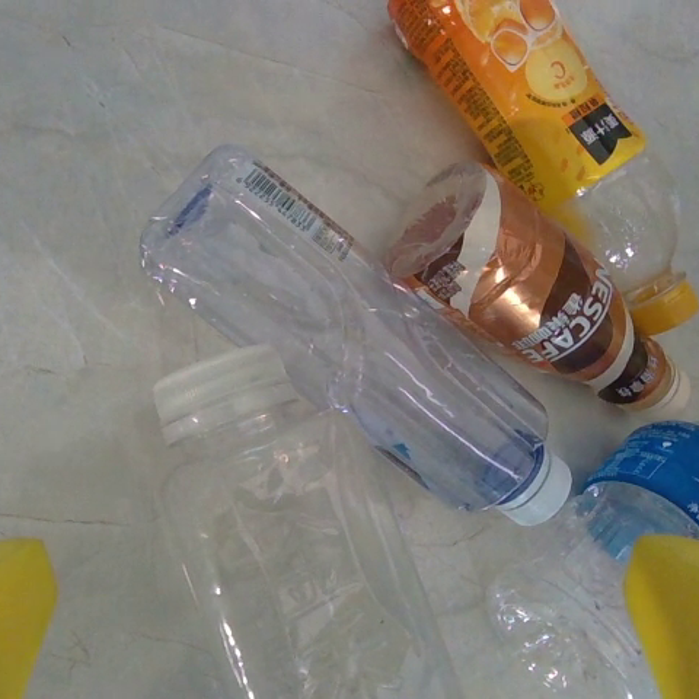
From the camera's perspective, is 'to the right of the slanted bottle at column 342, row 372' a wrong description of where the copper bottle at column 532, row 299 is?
no
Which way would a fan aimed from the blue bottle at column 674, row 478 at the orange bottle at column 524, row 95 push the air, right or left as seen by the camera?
left
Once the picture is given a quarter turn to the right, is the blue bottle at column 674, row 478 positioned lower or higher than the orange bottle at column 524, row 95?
lower
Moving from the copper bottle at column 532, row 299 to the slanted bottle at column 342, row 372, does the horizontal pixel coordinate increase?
no
